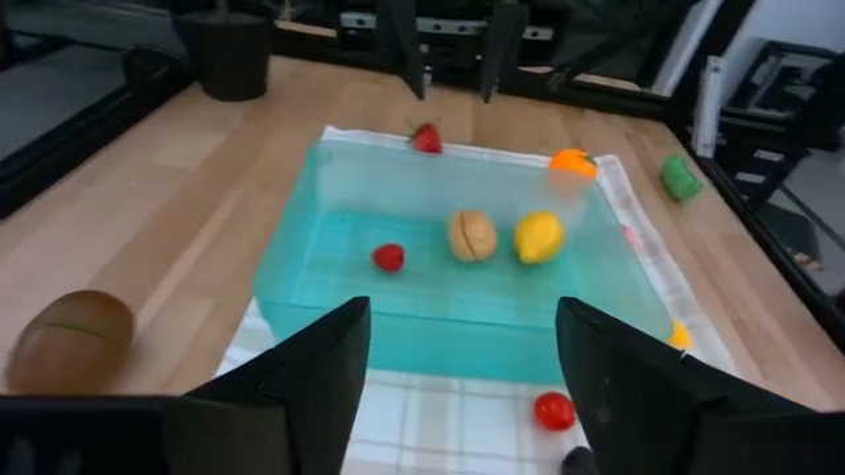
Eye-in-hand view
Query: Where along the depth axis is the red strawberry near <388, 256>, counting from the camera, in centimetres? Reply in plain English.
Result: Somewhere near 34.4 centimetres.
Query: With the gripper opened to 7.5 centimetres, will the yellow lemon near <541, 231> fit between the fingers?
Result: Yes.
Query: depth from camera for the red berry near <552, 404>
Report lengths in centimetres. Reply in plain English.
Result: It's 26.6 centimetres away.
